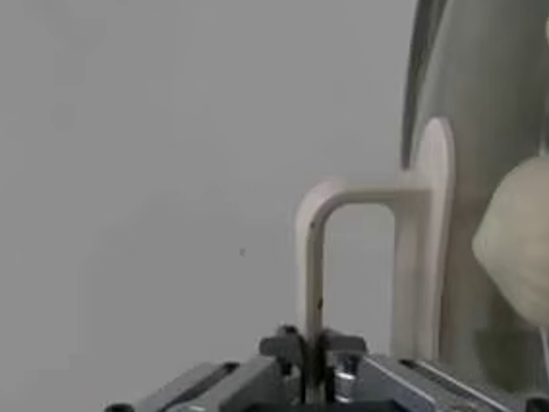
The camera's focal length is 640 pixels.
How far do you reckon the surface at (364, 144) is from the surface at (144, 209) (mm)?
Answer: 192
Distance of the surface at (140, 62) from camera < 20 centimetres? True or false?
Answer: false
